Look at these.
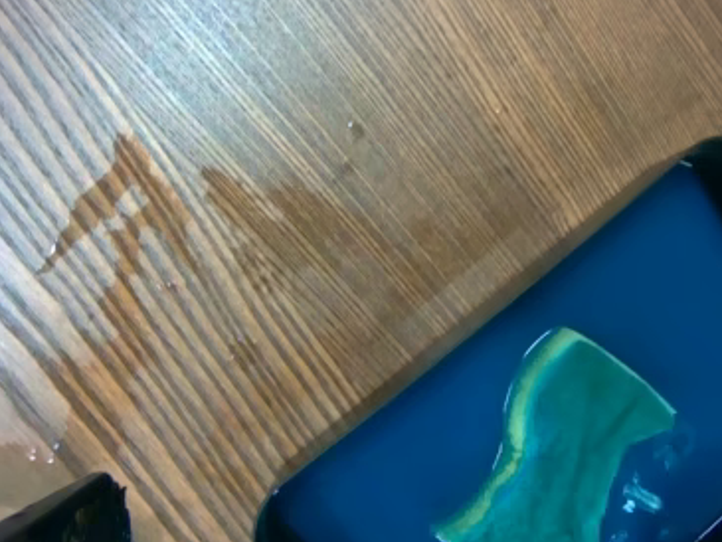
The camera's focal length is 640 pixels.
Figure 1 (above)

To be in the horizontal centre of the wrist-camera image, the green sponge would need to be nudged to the left.
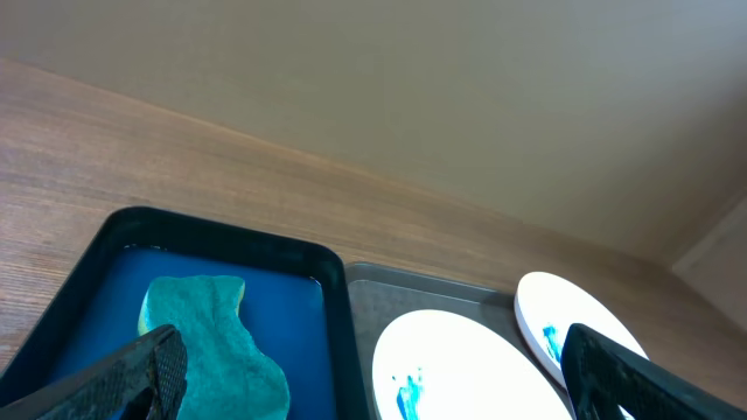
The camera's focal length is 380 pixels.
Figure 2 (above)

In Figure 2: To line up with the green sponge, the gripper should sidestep left.
